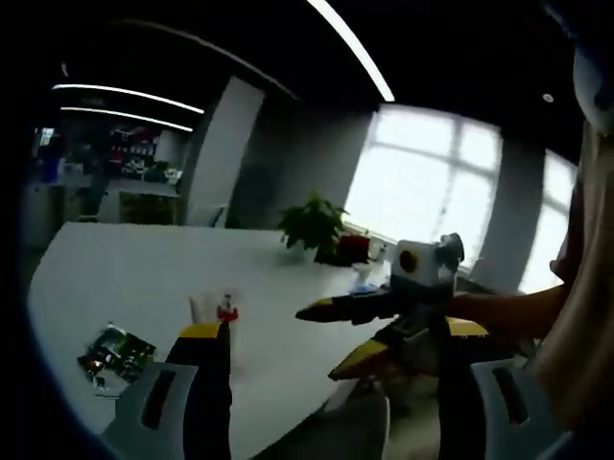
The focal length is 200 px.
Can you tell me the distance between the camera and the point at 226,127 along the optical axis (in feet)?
7.37

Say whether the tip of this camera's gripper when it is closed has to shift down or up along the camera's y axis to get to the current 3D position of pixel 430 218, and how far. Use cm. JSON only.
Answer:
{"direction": "up", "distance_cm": 24.9}

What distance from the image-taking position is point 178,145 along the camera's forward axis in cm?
415.5

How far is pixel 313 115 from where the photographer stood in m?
2.79

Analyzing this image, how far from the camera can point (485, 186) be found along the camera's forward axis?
5.460ft

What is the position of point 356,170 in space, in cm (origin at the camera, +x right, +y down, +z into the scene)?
(37.1, -83.3, 246.4)

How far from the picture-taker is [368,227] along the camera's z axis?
2.41 metres

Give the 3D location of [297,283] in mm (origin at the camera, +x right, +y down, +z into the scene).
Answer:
(-124, 201, 849)

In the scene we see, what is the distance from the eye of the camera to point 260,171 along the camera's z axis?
3.26m

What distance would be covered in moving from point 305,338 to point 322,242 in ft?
1.99

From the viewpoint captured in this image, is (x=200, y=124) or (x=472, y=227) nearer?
(x=472, y=227)

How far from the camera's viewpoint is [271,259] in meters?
1.02

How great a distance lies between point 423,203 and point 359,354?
2249 millimetres

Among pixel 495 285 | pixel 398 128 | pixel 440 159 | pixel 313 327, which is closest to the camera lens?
pixel 313 327

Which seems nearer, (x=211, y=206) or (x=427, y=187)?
(x=211, y=206)

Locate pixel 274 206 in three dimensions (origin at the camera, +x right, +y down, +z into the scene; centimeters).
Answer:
(-81.2, -46.0, 307.9)

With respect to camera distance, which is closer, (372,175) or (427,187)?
(427,187)

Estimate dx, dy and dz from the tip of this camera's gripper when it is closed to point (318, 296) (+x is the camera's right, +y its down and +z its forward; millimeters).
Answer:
(-33, 188, 655)

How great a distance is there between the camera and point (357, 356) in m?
0.14

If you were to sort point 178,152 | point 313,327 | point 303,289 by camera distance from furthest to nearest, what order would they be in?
point 178,152, point 303,289, point 313,327

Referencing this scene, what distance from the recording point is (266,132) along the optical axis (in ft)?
10.67

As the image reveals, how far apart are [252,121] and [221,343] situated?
10.353 feet

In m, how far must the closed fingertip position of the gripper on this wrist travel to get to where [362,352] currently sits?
0.06

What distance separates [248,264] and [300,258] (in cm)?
32.5

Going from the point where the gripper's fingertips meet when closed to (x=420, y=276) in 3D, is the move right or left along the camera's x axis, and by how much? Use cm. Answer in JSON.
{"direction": "right", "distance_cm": 10.4}

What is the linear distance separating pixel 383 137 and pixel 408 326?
259.2cm

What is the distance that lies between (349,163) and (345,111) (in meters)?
0.84
